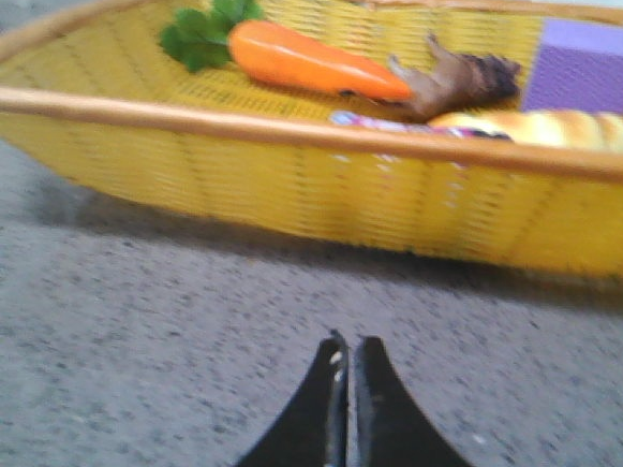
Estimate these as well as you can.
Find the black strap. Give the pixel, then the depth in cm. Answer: No black strap in view.
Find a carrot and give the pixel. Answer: (310, 60)
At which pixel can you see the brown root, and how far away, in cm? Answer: (461, 84), 36.8 cm
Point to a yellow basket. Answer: (321, 185)
